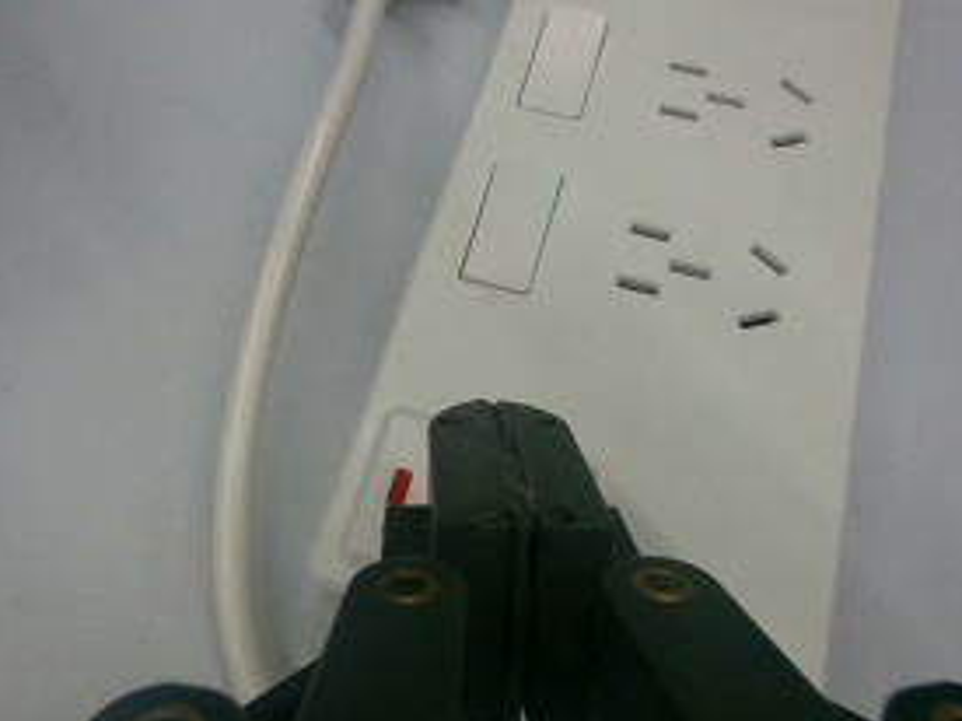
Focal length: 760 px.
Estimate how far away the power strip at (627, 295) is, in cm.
14.2
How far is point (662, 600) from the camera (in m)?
0.068
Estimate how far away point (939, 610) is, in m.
0.145
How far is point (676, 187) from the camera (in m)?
0.153
